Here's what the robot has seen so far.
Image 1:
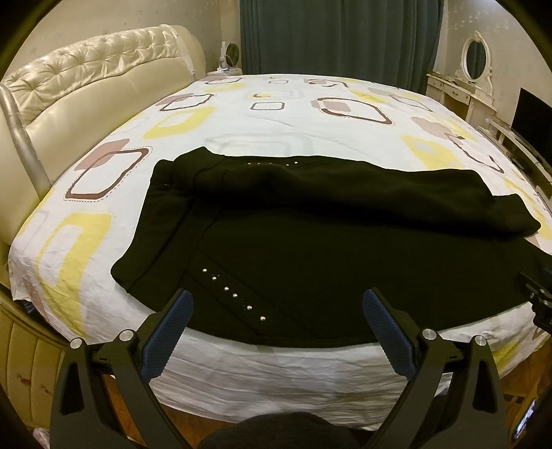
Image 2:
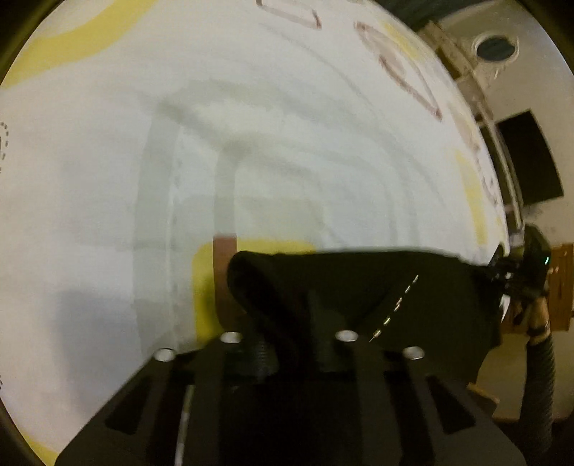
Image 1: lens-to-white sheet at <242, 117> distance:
21.3 in
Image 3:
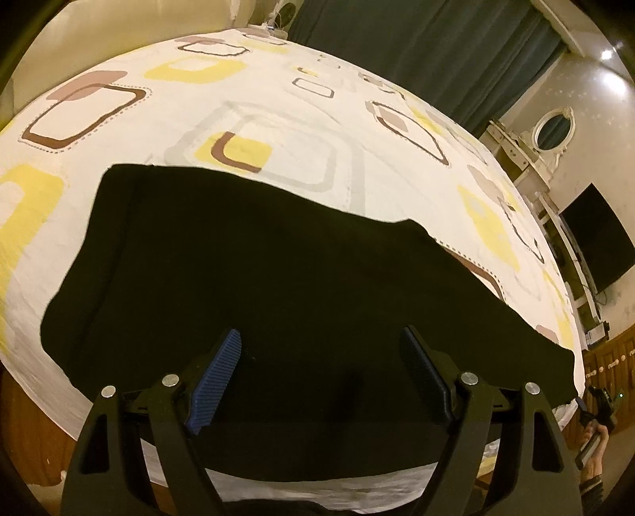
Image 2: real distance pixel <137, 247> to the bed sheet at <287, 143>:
4.7 in
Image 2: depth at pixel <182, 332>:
3.9 in
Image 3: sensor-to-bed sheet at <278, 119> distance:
13.0 in
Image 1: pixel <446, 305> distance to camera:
6.7 in
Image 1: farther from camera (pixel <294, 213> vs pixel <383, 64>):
pixel <383, 64>
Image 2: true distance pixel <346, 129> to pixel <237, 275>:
6.2 in
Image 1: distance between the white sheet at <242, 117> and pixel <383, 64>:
114.9 in
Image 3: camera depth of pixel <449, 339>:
8.0 in
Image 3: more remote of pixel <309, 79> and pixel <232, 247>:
pixel <309, 79>
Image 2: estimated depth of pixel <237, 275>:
4.3 in
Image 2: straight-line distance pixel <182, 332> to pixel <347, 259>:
4.6 in
